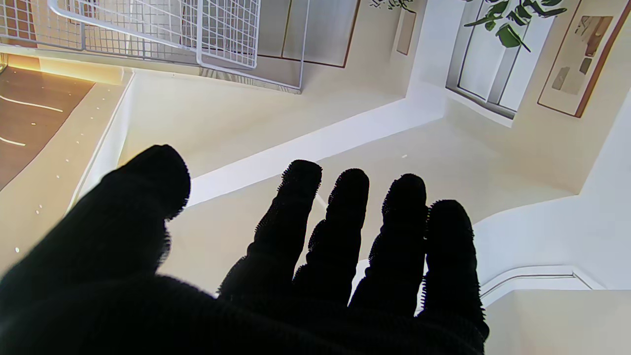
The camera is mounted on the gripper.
For this image, determine the depth of point (458, 74). Round it.
It's 43 centimetres away.
For this image, determine the depth of point (505, 272). Round it.
It's 46 centimetres away.
For this image, determine the depth of point (282, 43). Round it.
It's 46 centimetres away.
For this image, determine the depth of point (501, 214). Round it.
It's 45 centimetres away.
For this image, determine the depth of point (312, 53). Round it.
It's 45 centimetres away.
